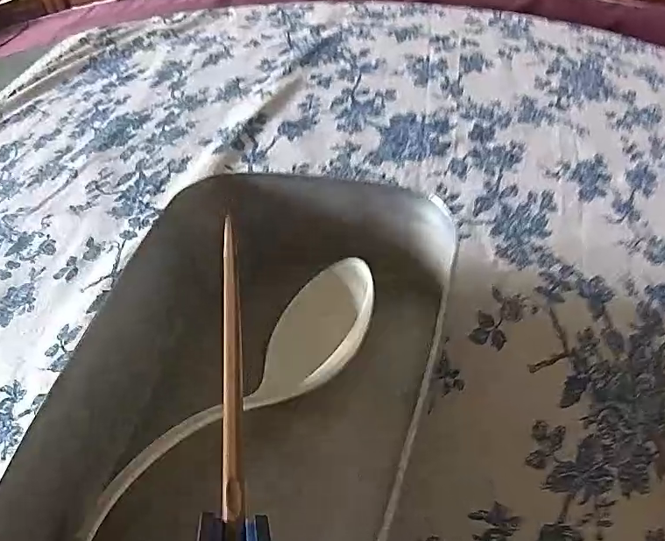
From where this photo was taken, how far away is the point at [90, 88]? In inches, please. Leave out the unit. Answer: 19.1
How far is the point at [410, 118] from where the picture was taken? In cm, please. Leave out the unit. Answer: 36.1
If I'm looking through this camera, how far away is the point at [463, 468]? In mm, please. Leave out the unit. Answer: 190
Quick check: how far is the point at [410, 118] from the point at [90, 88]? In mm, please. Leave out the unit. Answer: 323
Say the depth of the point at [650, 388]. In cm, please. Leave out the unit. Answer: 20.6
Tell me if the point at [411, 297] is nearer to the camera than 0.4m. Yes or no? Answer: yes
